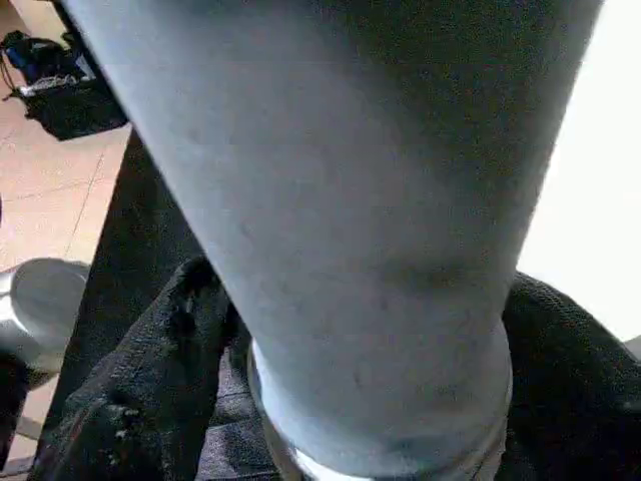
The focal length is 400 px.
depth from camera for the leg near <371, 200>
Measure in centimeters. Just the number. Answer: 4.3
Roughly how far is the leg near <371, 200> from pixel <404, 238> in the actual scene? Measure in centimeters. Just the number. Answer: 0.6
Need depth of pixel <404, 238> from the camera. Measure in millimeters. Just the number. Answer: 46
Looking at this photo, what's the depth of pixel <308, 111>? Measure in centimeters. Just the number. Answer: 3.8
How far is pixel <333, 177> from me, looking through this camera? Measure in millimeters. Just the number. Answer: 41
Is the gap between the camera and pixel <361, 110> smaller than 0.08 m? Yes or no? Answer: Yes
